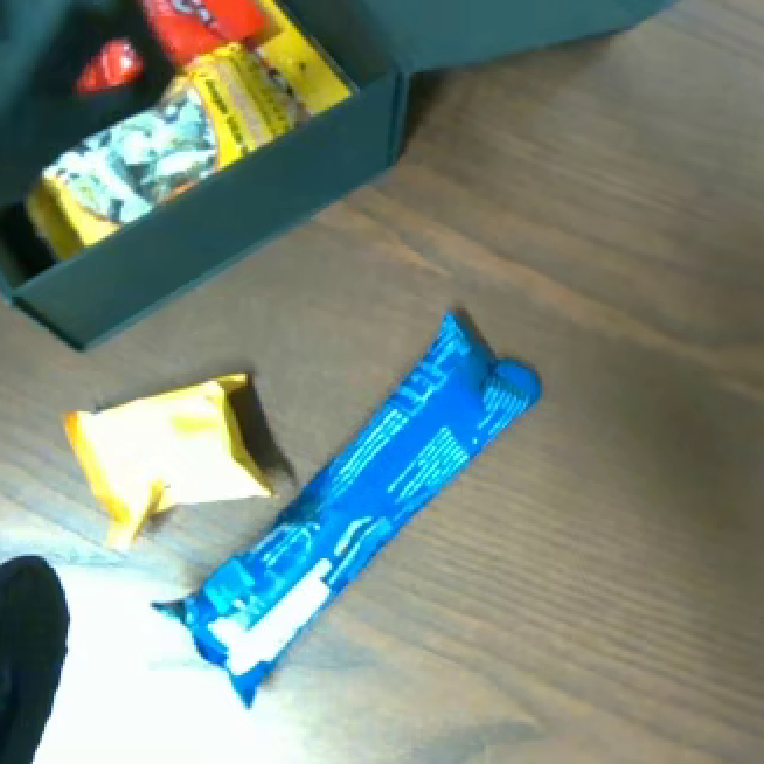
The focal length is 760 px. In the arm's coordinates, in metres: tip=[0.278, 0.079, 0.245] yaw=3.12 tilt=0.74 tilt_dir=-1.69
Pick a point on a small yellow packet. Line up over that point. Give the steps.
Small yellow packet: pixel (160, 449)
Going straight down, the gripper lands at: (367, 588)
Offset right in the image ≈ -0.090 m
Offset up in the image ≈ 0.056 m
Image right, in the arm's axes = (cos(yaw), sin(yaw)) = (cos(3.12), sin(3.12)) = (-1.000, 0.022)
Image up, in the arm's axes = (-sin(yaw), cos(yaw)) = (-0.022, -1.000)
Move = offset right × image right + offset up × image up = -0.090 × (-1.000, 0.022) + 0.056 × (-0.022, -1.000) = (0.089, -0.058) m
Goal = tip + move = (0.278, 0.079) + (0.089, -0.058) = (0.367, 0.021) m
Length of the move = √(0.089² + (-0.058)²) = 0.106 m
Already lined up (within 0.02 m)? 0.106 ≥ 0.02, so no
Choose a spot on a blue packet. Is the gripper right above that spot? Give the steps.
Blue packet: pixel (461, 398)
Going straight down, the gripper lands at: (367, 588)
Offset right in the image ≈ 0.037 m
Offset up in the image ≈ 0.080 m
Image right, in the arm's axes = (cos(yaw), sin(yaw)) = (cos(3.12), sin(3.12)) = (-1.000, 0.022)
Image up, in the arm's axes = (-sin(yaw), cos(yaw)) = (-0.022, -1.000)
Move = offset right × image right + offset up × image up = 0.037 × (-1.000, 0.022) + 0.080 × (-0.022, -1.000) = (-0.039, -0.079) m
Goal = tip + move = (0.278, 0.079) + (-0.039, -0.079) = (0.239, 0.000) m
Length of the move = √((-0.039)² + (-0.079)²) = 0.088 m
Lined up (within 0.02 m)? 0.088 ≥ 0.02, so no
